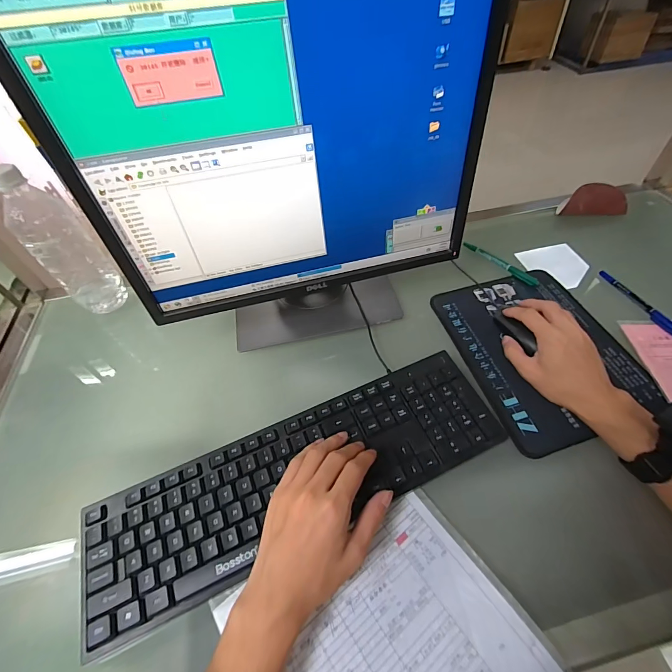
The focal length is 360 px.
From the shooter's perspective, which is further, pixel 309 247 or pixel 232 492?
pixel 309 247

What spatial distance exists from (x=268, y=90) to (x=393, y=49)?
0.380 feet

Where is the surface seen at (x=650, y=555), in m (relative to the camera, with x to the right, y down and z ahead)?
(0.298, 0.205, 0.342)

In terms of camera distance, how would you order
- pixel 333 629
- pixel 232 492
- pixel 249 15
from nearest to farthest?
pixel 249 15, pixel 333 629, pixel 232 492

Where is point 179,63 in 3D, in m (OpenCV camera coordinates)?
(-0.122, -0.215, 0.268)

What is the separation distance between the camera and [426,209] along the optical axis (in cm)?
42.0

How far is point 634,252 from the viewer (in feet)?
2.438

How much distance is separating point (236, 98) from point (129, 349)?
1.704 ft

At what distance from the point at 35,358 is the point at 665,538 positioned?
80.0cm

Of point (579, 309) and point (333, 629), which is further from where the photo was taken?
point (579, 309)

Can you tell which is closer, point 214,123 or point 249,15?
point 249,15

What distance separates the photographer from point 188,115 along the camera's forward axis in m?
0.295

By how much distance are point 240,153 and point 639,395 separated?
533 millimetres

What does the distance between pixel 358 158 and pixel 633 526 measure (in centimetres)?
45.7

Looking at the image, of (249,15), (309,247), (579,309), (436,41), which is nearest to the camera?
(249,15)

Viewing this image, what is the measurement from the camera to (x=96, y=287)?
0.573 m

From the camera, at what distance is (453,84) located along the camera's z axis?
32.1cm

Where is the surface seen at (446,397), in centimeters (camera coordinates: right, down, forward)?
(13.2, 7.0, 42.4)

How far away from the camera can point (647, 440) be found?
0.354 meters

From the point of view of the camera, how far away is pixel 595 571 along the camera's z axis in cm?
34.8

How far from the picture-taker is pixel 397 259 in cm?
46.3

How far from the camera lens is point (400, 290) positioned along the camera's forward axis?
21.87 inches

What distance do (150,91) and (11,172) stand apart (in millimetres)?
290
